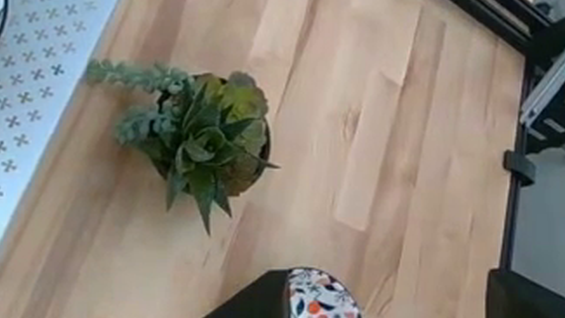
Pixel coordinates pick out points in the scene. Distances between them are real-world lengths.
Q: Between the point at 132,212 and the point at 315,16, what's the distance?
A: Approximately 29.9 centimeters
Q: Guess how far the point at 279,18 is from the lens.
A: Approximately 61.1 centimeters
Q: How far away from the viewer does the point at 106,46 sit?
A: Approximately 51.7 centimeters
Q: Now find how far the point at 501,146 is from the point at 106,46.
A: Approximately 49.8 centimeters
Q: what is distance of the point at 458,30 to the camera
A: Approximately 74.5 centimeters
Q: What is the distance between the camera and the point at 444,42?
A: Approximately 72.6 centimeters
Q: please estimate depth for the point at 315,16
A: Approximately 63.4 centimeters
